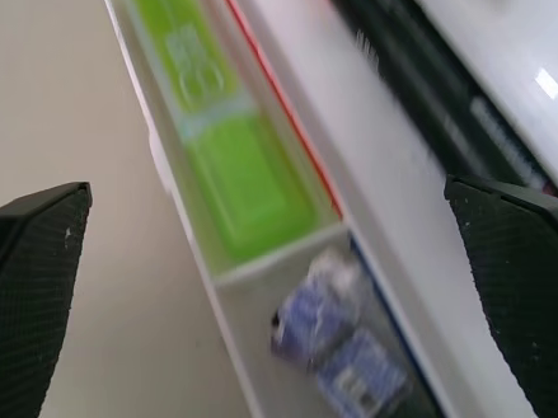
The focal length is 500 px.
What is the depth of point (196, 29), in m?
0.17
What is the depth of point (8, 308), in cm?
6.5
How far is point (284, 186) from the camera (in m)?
0.14
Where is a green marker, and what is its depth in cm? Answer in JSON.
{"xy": [254, 192], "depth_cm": 13.9}
